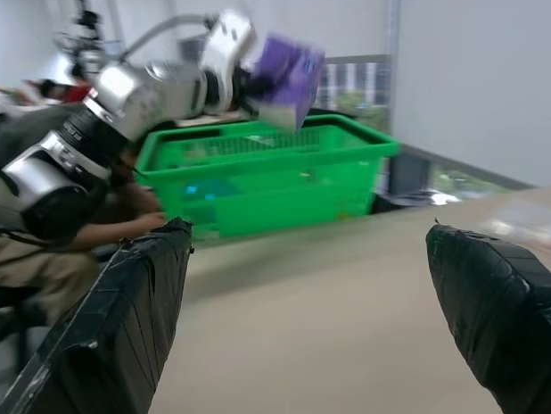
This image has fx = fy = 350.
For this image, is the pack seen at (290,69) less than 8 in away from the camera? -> No.
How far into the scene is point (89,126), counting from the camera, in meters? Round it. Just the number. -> 0.33
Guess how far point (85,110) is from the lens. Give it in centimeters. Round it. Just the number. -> 33
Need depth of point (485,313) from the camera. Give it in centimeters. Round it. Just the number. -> 7
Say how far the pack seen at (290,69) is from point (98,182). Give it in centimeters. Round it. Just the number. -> 25
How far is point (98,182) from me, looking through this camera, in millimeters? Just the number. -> 342
